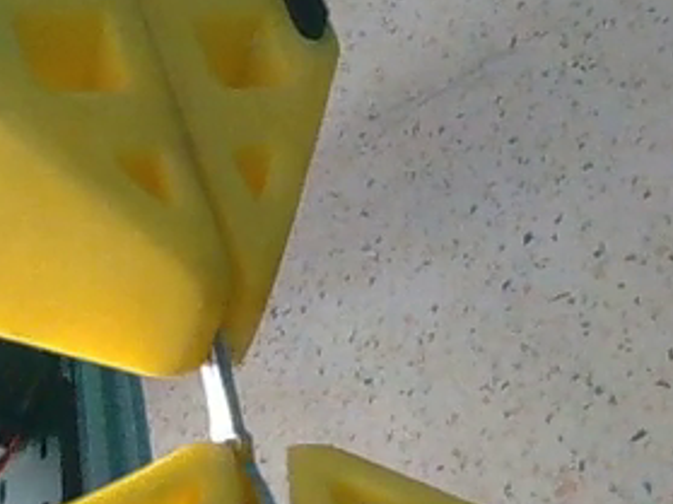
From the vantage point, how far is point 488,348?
11.76 inches

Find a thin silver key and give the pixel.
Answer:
(227, 396)

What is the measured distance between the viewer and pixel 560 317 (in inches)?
11.13

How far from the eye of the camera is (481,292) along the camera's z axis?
0.308 m

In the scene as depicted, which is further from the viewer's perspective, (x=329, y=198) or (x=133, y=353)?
(x=329, y=198)

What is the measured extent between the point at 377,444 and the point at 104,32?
0.798 feet

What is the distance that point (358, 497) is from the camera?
0.082 metres

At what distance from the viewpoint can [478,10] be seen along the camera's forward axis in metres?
0.360

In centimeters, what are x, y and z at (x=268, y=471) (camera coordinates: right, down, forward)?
(-0.6, 1.9, 8.5)

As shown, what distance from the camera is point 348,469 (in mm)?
86

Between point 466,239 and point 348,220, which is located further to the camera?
point 348,220

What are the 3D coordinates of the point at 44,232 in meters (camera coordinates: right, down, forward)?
(-0.028, -0.002, 0.087)

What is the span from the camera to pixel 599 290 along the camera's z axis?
0.905 ft

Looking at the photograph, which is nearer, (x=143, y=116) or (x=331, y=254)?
(x=143, y=116)

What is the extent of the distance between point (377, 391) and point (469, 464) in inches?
1.91

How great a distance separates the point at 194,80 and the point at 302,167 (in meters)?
0.015

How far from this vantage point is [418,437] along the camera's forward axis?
1.007 feet

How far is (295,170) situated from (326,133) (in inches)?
12.28
